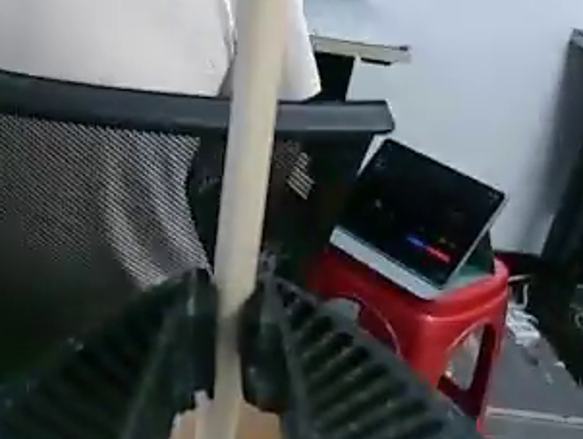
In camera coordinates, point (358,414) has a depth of 0.10 meters.
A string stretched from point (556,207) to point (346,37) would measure 0.98 meters.
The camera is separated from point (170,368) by 0.12 meters.
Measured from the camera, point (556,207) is 2.31 meters away.
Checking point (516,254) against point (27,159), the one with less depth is point (27,159).
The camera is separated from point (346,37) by 1.58 meters.
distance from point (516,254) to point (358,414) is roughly 2.31 meters
